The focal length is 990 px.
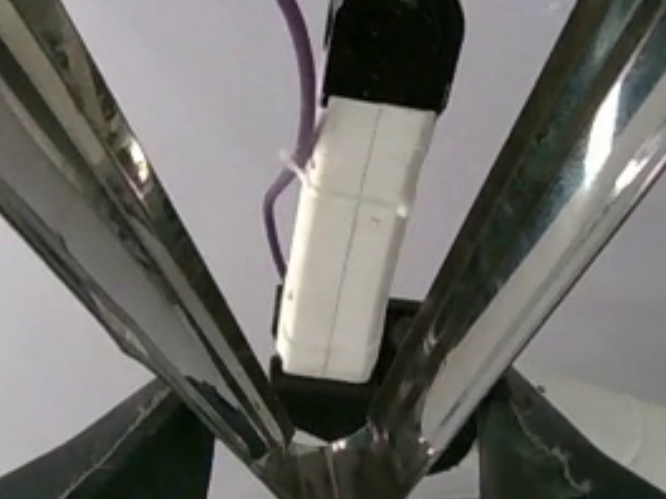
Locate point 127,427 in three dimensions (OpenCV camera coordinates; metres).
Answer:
(-0.022, 0.020, 0.110)

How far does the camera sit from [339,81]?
45.4cm

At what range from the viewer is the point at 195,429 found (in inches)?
5.11

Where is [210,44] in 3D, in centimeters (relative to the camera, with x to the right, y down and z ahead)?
(-10.3, -17.5, 84.9)

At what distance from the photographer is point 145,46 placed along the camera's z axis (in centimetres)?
85.2

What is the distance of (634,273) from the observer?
0.933 meters

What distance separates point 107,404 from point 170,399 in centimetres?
92.6

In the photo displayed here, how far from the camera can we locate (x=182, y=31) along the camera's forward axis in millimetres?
845

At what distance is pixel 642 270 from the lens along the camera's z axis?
3.056 ft

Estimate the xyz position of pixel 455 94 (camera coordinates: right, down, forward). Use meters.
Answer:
(0.108, -0.136, 0.866)

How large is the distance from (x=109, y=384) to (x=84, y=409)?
4.2 cm

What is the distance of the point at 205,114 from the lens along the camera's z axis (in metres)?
0.877

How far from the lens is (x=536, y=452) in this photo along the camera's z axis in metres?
0.101

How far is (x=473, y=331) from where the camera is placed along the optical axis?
10.8 cm

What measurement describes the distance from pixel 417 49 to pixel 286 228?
0.486 metres
